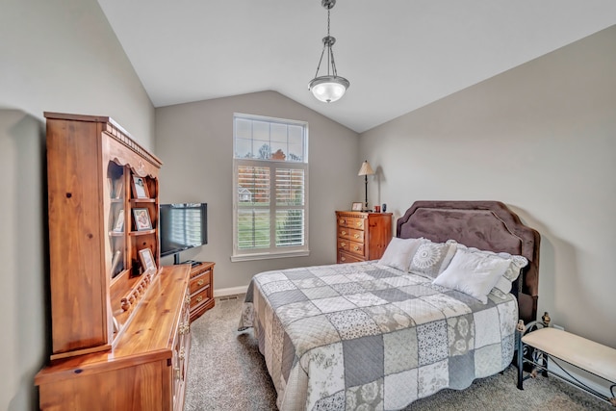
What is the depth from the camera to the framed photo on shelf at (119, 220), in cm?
153.8
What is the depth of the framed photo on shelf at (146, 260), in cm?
200.0
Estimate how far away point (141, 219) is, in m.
1.929
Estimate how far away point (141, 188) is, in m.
1.900
